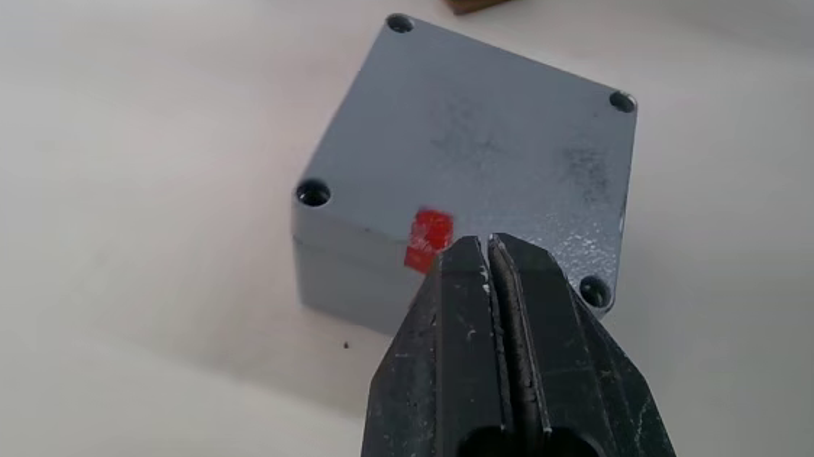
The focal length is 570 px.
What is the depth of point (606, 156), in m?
0.155
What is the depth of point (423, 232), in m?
0.131
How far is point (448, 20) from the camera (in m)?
0.259
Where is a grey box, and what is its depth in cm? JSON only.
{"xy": [477, 133], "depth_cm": 15.2}
